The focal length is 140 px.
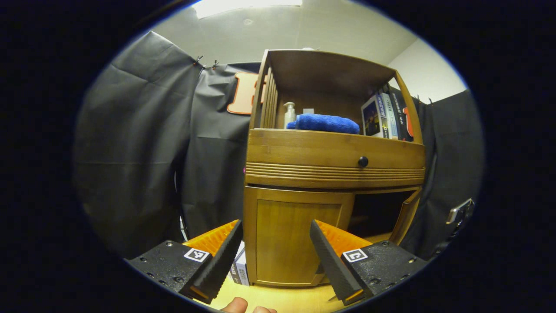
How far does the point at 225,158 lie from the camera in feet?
2.073

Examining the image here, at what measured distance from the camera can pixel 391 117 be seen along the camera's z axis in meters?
0.373

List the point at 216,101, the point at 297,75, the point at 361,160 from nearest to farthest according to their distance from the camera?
the point at 361,160, the point at 297,75, the point at 216,101

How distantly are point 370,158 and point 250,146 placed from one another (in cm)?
28.4

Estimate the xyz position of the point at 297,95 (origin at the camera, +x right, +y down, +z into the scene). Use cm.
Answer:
(11.1, -39.7, 70.1)

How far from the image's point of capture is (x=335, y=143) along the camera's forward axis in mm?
282

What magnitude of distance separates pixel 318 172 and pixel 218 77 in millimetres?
879

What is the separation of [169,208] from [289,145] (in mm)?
595

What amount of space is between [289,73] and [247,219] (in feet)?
2.254

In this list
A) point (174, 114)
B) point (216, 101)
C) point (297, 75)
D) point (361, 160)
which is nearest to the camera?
point (361, 160)

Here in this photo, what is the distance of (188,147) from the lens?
1.834 feet

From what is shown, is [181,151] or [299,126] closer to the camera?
[299,126]

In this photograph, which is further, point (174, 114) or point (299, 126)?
point (174, 114)

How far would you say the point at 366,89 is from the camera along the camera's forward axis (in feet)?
1.718

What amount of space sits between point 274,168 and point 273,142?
0.216ft

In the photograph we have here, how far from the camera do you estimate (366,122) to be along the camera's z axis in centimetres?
52.8

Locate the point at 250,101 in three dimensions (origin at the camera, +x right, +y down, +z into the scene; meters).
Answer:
(-0.149, -0.346, 0.686)

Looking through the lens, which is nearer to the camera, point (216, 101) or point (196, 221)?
point (196, 221)

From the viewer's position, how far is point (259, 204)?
1.013 feet

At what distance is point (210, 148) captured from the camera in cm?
60.9

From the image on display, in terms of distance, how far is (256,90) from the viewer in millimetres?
362

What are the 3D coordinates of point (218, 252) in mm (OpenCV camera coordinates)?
(-44, 80, 74)

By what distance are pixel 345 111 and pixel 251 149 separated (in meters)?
0.590
